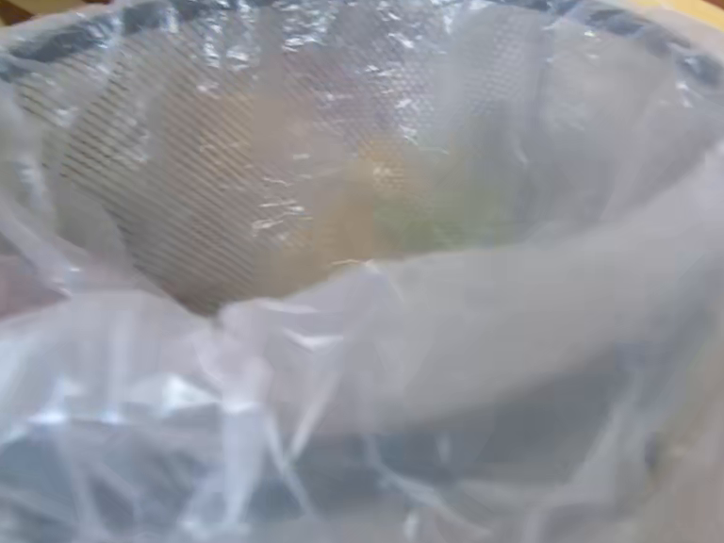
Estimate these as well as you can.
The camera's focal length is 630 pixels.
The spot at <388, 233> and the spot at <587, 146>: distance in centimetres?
Around 11.8 centimetres

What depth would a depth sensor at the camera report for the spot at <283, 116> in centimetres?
Around 27.9 centimetres

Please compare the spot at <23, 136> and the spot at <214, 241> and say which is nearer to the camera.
The spot at <23, 136>

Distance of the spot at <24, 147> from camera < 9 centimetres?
No

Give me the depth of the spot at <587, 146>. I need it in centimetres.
Around 22.9 centimetres

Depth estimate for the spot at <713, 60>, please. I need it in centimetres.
Around 15.8 centimetres

